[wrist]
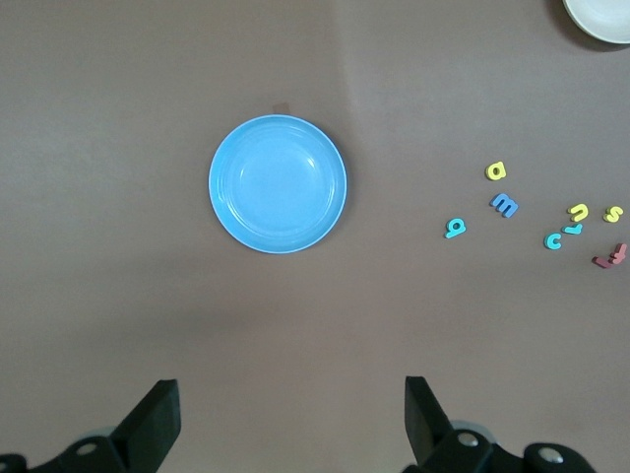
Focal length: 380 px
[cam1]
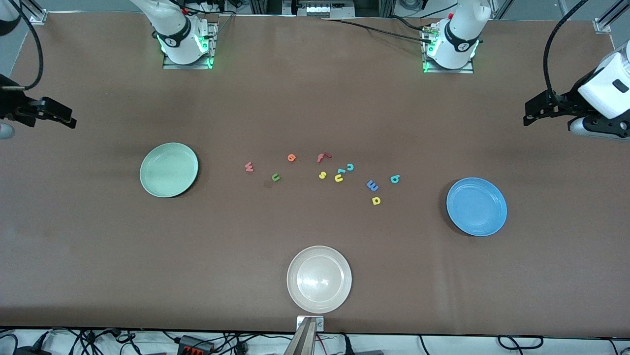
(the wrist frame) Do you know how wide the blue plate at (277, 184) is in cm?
approximately 19.9 centimetres

